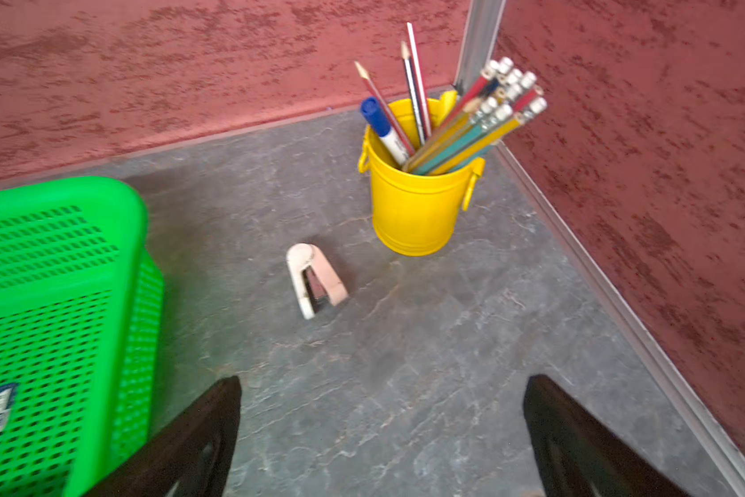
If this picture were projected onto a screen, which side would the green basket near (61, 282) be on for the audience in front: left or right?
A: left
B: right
A: left
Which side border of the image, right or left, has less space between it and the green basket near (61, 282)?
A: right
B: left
B: left
